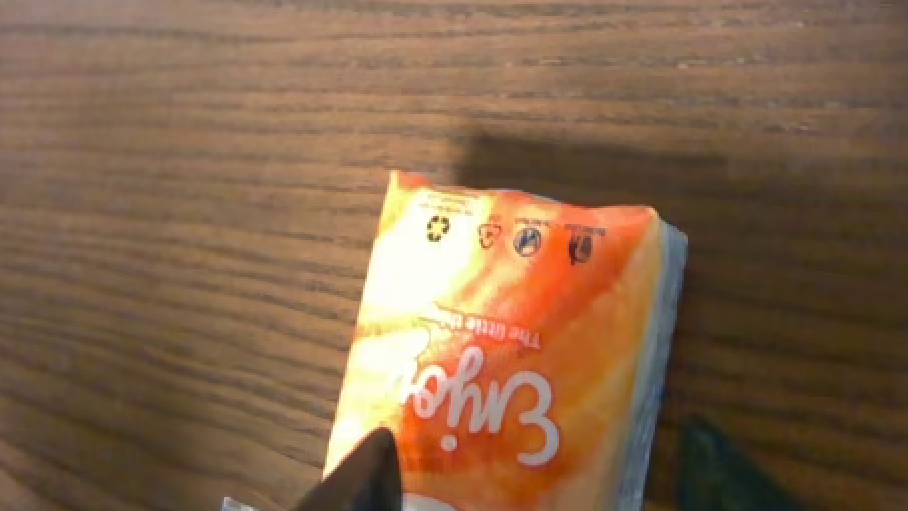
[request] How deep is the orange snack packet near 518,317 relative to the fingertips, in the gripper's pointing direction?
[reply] 0.4 in
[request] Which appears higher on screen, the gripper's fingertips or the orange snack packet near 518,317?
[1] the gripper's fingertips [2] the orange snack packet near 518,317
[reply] 2
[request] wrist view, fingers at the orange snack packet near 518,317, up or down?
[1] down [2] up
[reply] 2
